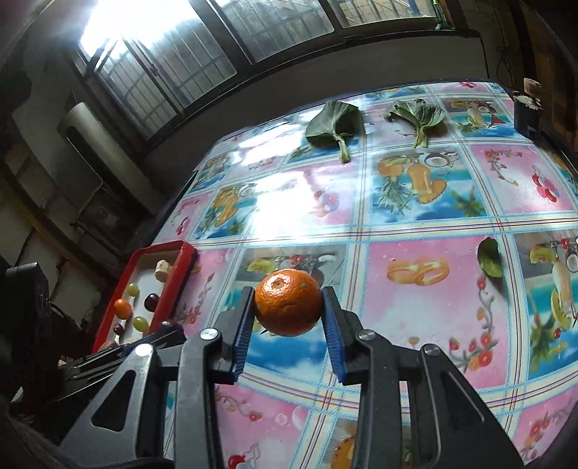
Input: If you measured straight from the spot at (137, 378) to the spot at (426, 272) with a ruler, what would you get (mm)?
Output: My estimate is 191mm.
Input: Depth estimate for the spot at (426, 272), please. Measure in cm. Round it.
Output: The camera is 15cm from the spot at (426, 272).
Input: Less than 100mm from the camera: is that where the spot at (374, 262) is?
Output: No.
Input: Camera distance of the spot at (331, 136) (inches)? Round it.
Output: That's 13in.
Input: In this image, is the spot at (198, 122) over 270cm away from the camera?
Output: No.
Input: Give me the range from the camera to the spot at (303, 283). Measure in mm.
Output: That's 108mm.
